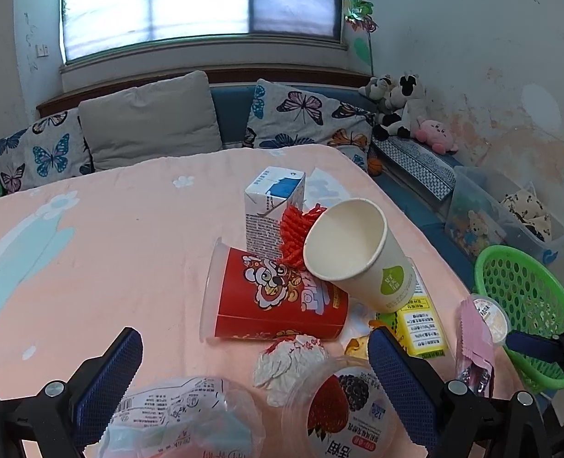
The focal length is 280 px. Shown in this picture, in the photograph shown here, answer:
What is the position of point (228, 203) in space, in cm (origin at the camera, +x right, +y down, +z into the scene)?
(-8.2, -3.9, 43.0)

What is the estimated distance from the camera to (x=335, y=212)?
0.717ft

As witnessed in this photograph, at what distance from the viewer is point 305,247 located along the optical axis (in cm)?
21.0

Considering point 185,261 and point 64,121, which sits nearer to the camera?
point 185,261

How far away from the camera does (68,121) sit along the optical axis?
932 millimetres

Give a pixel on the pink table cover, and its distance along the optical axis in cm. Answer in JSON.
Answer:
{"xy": [93, 260], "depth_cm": 30.8}

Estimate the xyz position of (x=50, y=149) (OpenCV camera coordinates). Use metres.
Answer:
(-1.009, -0.384, 0.910)

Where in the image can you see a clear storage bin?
[501, 219]

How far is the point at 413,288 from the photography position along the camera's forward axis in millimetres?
216

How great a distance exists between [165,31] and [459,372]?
218.4 centimetres

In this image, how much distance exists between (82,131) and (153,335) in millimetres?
1190

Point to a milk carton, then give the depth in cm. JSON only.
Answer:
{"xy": [275, 209], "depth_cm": 24.7}

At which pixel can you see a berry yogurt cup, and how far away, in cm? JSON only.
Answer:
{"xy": [344, 415], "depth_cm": 15.4}

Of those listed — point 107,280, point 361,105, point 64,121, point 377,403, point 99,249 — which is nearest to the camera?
point 377,403

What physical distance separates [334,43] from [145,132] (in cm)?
159.6

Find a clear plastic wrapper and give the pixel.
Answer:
(180, 439)

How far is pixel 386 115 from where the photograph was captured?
1.308 meters

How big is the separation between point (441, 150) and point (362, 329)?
115.6 centimetres

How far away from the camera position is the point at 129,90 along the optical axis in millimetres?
995

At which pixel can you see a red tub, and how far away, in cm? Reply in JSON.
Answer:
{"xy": [276, 302], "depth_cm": 20.6}

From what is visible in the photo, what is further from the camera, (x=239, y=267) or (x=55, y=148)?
(x=55, y=148)

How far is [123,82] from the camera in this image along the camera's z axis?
1266 mm

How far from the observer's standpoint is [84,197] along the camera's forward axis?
0.437 meters
